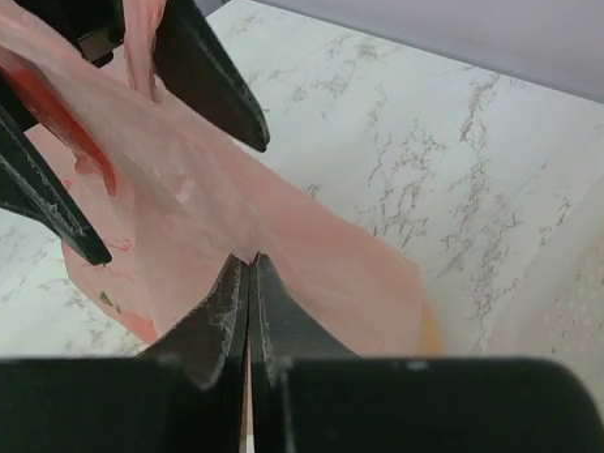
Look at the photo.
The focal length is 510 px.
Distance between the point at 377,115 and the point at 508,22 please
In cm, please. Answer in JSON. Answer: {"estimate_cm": 15.5}
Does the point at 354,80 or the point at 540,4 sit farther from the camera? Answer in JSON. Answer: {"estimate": "point at 354,80"}
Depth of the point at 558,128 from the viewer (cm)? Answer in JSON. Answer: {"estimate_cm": 47.1}
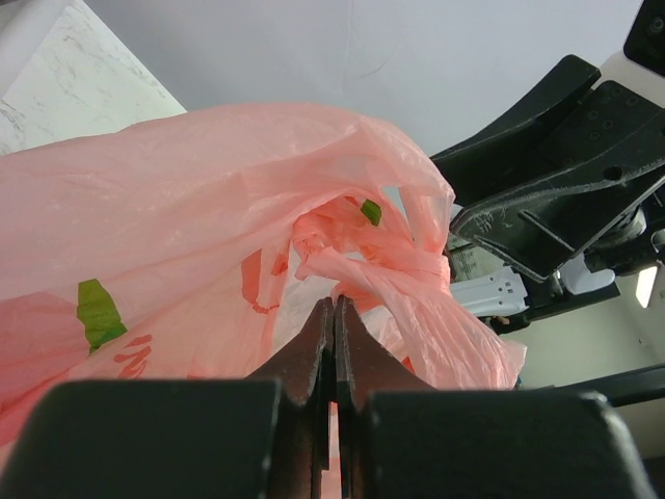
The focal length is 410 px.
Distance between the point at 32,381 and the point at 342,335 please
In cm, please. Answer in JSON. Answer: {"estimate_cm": 18.9}
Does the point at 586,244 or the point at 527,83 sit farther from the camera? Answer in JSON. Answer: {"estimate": "point at 527,83"}
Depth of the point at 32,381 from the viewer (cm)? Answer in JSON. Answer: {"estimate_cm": 20.3}
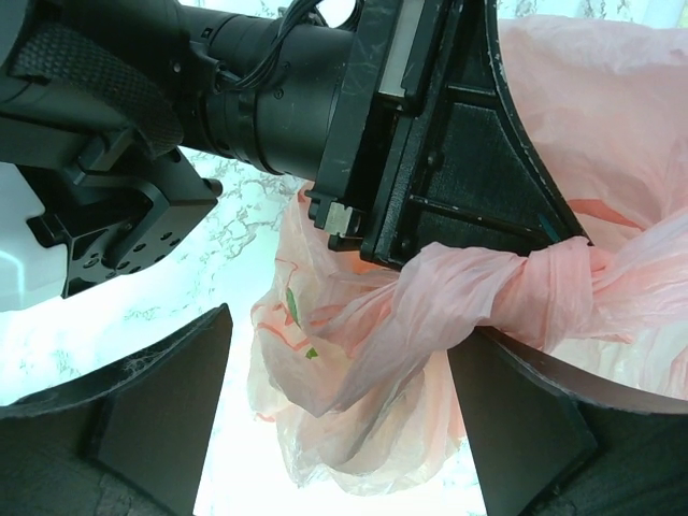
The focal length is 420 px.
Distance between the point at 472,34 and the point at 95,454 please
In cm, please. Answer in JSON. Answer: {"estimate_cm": 14.4}
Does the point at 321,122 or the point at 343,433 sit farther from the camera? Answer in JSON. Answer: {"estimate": "point at 343,433"}
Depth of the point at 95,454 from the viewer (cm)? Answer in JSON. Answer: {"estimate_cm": 6.8}
